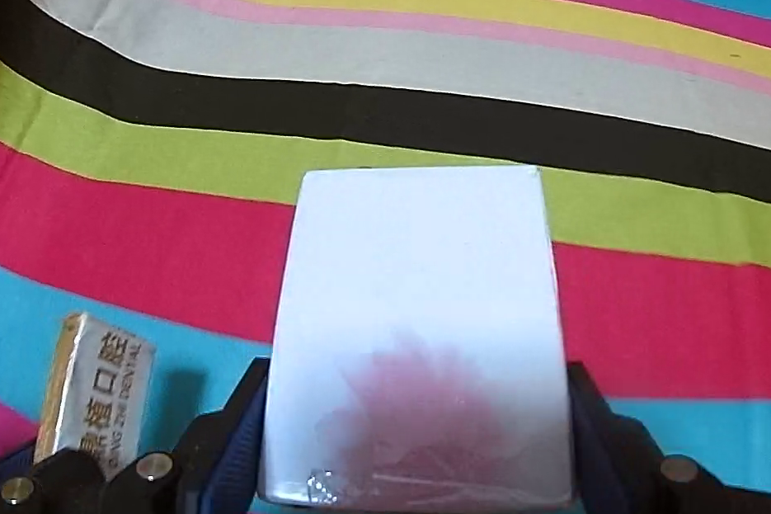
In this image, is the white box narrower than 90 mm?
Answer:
Yes.
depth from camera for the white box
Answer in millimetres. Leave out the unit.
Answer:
102
